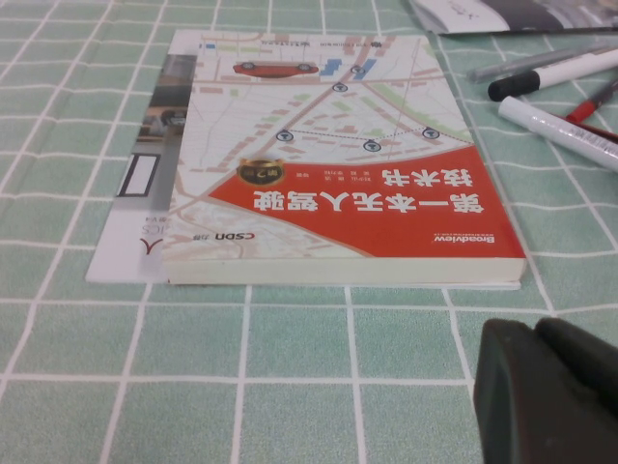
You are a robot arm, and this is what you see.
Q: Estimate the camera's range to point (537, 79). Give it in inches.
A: roughly 16.9 in
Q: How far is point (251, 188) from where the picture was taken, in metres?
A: roughly 0.330 m
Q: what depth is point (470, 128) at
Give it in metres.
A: roughly 0.402 m
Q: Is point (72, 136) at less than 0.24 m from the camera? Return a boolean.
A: false
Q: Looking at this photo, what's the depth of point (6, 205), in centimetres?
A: roughly 34.8 cm
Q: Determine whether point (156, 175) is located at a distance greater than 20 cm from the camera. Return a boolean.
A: true
